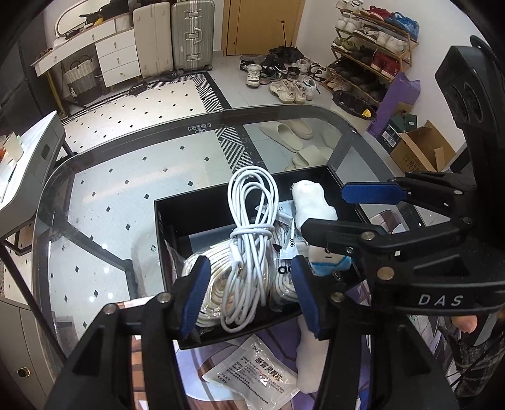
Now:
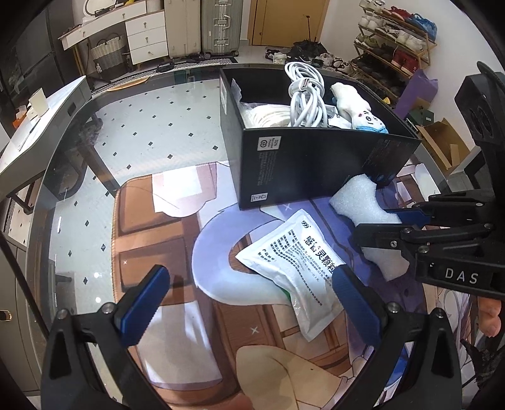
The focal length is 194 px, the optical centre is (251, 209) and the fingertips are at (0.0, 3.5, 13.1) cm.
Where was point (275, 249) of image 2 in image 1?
[231, 371]
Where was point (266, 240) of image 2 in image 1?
[223, 365]
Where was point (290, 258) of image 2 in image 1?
[242, 377]
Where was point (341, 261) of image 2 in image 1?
[287, 370]
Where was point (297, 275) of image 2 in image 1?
[246, 390]
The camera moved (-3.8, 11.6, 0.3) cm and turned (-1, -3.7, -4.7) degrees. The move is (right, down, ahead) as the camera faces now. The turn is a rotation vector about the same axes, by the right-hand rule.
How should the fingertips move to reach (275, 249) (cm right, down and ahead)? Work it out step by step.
In image 1: (231, 371)
Lens distortion: too large to triangulate
Depth by eye: about 13.1 cm
Right of the camera = (x - centre x) * depth / focal length = (275 - 251) * 13.1 / 194 = 1.6 cm
Down from the camera = (y - centre y) * depth / focal length = (249 - 209) * 13.1 / 194 = 2.7 cm
From the fingertips = (right, down, depth) - fingertips = (1.6, 2.7, 13.1) - (0.0, 3.5, 13.1) = (1.6, -0.8, 0.0) cm
Between the fingers? yes
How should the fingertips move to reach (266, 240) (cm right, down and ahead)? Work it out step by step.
In image 1: (223, 365)
Lens distortion: too large to triangulate
Depth by eye: about 13.2 cm
Right of the camera = (x - centre x) * depth / focal length = (266 - 251) * 13.2 / 194 = 1.0 cm
Down from the camera = (y - centre y) * depth / focal length = (240 - 209) * 13.2 / 194 = 2.1 cm
From the fingertips = (right, down, depth) - fingertips = (1.0, 2.1, 13.2) - (0.0, 3.5, 13.1) = (1.0, -1.4, 0.1) cm
Between the fingers? maybe
